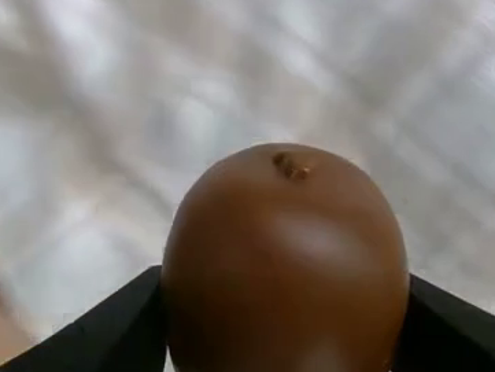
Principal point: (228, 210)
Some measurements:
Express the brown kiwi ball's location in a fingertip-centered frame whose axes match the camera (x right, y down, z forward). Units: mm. -3, -8, -37
